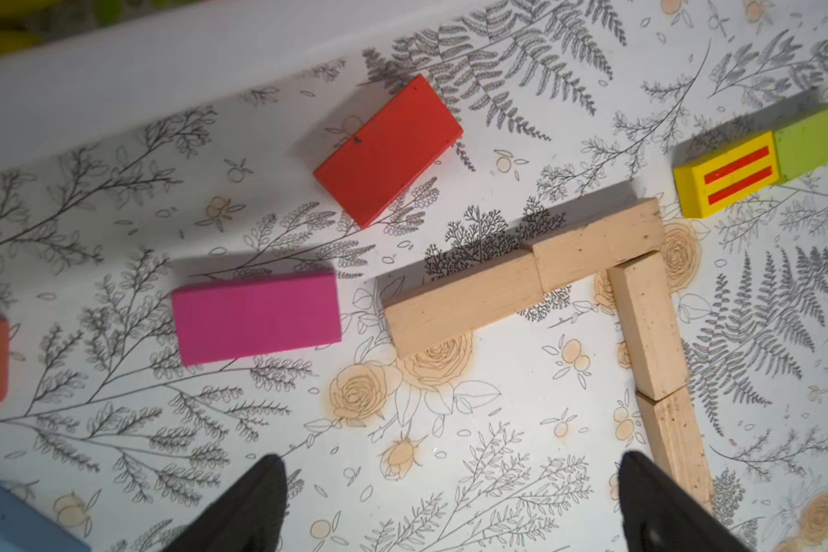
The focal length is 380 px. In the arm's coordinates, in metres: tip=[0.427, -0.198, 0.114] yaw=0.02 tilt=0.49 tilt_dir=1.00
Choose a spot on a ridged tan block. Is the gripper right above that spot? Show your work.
Ridged tan block: pixel (477, 296)
Going straight down, the gripper lands at: (394, 356)
Error right in the picture ≈ 0.036 m
Error up in the picture ≈ 0.027 m
Picture right, in the arm's axes = (cos(yaw), sin(yaw)) = (cos(0.02), sin(0.02)) = (1.000, 0.020)
Picture up, in the arm's axes = (-sin(yaw), cos(yaw)) = (-0.020, 1.000)
Move = error right * picture right + error up * picture up = 0.036 * (1.000, 0.020) + 0.027 * (-0.020, 1.000) = (0.035, 0.028) m
New position = tip + move = (0.427, -0.198) + (0.035, 0.028) = (0.462, -0.170) m
Length of the move = sqrt(0.035^2 + 0.028^2) = 0.045 m
Lined up (within 0.02 m)? 0.045 >= 0.02, so no
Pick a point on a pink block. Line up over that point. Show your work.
Pink block: pixel (246, 318)
Going straight down, the gripper lands at: (394, 356)
Error right in the picture ≈ -0.061 m
Error up in the picture ≈ 0.024 m
Picture right, in the arm's axes = (cos(yaw), sin(yaw)) = (cos(0.02), sin(0.02)) = (1.000, 0.020)
Picture up, in the arm's axes = (-sin(yaw), cos(yaw)) = (-0.020, 1.000)
Move = error right * picture right + error up * picture up = -0.061 * (1.000, 0.020) + 0.024 * (-0.020, 1.000) = (-0.061, 0.023) m
New position = tip + move = (0.427, -0.198) + (-0.061, 0.023) = (0.366, -0.175) m
Length of the move = sqrt((-0.061)^2 + 0.023^2) = 0.065 m
Already lined up (within 0.02 m)? 0.065 >= 0.02, so no
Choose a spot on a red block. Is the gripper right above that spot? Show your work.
Red block: pixel (414, 129)
Going straight down, the gripper lands at: (394, 356)
Error right in the picture ≈ 0.006 m
Error up in the picture ≈ 0.096 m
Picture right, in the arm's axes = (cos(yaw), sin(yaw)) = (cos(0.02), sin(0.02)) = (1.000, 0.020)
Picture up, in the arm's axes = (-sin(yaw), cos(yaw)) = (-0.020, 1.000)
Move = error right * picture right + error up * picture up = 0.006 * (1.000, 0.020) + 0.096 * (-0.020, 1.000) = (0.004, 0.096) m
New position = tip + move = (0.427, -0.198) + (0.004, 0.096) = (0.431, -0.102) m
Length of the move = sqrt(0.004^2 + 0.096^2) = 0.096 m
Lined up (within 0.02 m)? 0.096 >= 0.02, so no
